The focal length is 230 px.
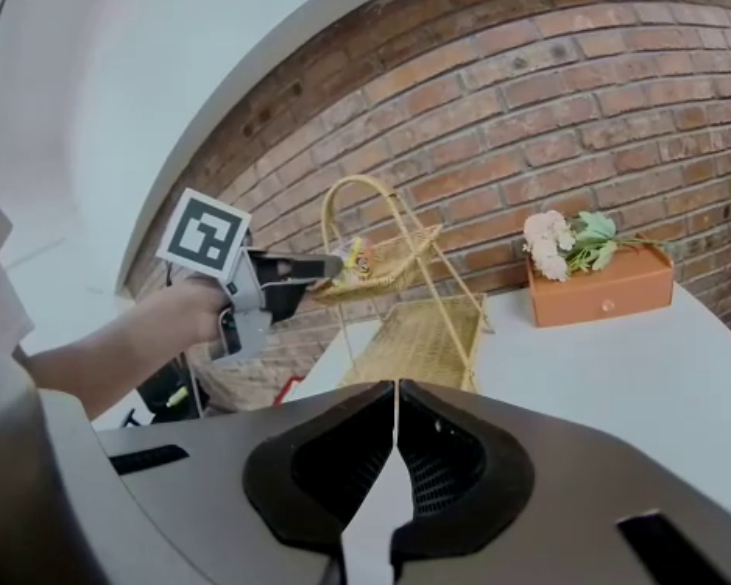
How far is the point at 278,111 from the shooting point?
477mm

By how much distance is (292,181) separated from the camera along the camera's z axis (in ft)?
1.838

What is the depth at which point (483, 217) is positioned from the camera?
42.7 centimetres

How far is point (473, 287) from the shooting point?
0.511 metres

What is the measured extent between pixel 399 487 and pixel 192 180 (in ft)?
3.363

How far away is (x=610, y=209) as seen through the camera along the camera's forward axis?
0.995ft

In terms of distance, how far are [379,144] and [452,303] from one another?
367 millimetres

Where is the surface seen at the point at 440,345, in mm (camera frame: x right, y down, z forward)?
(135, 99, 418)

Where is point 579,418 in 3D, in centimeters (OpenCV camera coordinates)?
(24.2, 15.8, 19.7)

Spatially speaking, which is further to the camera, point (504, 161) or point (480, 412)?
point (504, 161)

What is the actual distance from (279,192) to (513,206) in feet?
1.871

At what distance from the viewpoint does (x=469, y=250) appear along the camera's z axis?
0.472 metres

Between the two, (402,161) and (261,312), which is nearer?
(261,312)

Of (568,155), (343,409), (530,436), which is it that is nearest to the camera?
(530,436)

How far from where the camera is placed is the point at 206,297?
0.212 metres

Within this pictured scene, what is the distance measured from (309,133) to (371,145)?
0.162 meters

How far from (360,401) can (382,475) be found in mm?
265

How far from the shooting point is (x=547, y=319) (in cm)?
32.9

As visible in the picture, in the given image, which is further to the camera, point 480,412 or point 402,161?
point 402,161

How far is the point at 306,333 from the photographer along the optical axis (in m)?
0.829

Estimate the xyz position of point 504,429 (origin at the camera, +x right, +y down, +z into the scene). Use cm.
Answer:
(4.4, 4.7, 6.6)

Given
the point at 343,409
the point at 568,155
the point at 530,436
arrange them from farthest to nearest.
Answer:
the point at 568,155
the point at 343,409
the point at 530,436

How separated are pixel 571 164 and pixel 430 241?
0.332 metres
